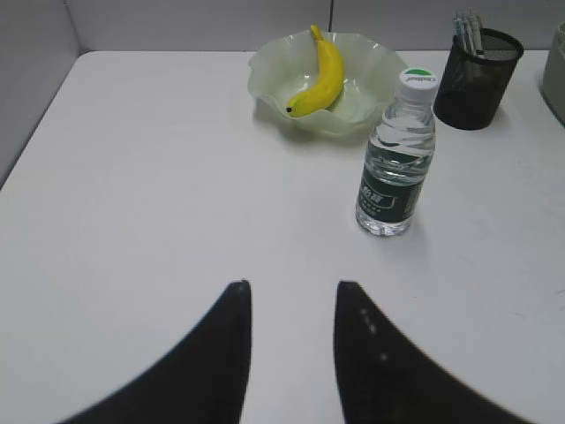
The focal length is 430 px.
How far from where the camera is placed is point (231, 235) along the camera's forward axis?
45.1cm

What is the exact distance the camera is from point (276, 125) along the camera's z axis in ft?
1.898

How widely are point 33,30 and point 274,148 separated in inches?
13.73

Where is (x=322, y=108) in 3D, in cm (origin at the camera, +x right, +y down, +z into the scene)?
(5.2, -11.3, 56.5)

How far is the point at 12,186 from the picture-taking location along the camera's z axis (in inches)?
19.52

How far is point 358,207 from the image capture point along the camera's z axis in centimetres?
45.1

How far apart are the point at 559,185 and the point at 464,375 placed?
0.278 m

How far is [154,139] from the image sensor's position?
556 mm

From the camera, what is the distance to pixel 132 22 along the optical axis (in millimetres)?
676

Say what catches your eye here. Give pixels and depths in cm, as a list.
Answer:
- bottle (396,169): 38.4 cm

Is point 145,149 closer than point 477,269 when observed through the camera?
No

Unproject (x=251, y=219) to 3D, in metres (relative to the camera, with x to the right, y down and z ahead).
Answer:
(-0.034, 0.026, 0.466)

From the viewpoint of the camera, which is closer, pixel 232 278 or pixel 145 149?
pixel 232 278

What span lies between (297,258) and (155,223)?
6.14 inches

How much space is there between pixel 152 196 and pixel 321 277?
0.212 meters

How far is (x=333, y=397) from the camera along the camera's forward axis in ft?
1.122

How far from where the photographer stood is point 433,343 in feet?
1.226

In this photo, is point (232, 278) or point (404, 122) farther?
point (232, 278)
